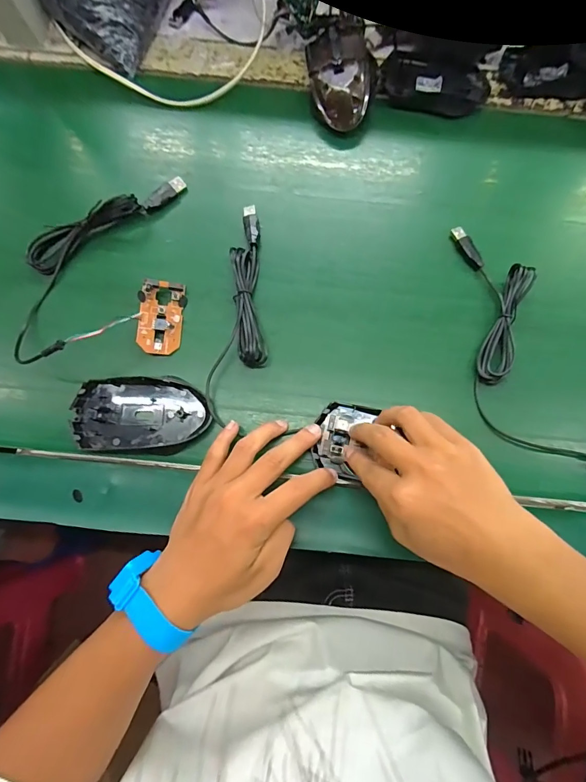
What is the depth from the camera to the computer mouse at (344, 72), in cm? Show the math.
Opposite edges: (334, 25), (348, 134)
Actual span across the view ≈ 11.1 cm
Apparent span = √((348 − 334)² + (134 − 25)²) = 110 px
Focal length ≈ 390 px
Distance = focal length × actual span ÷ apparent span = 390 × 11.1 ÷ 110 = 39.4 cm
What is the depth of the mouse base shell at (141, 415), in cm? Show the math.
Opposite edges: (70, 410), (210, 411)
Actual span across the view ≈ 11.8 cm
Apparent span = √((210 − 70)² + (411 − 410)²) = 140 px
Distance = focal length × actual span ÷ apparent span = 390 × 11.8 ÷ 140 = 32.9 cm
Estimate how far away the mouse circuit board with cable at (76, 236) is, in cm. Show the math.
Opposite edges: (180, 178), (17, 362)
Actual span across the view ≈ 22.1 cm
Apparent span = √((180 − 17)² + (362 − 178)²) = 246 px
Distance = focal length × actual span ÷ apparent span = 390 × 22.1 ÷ 246 = 35.0 cm
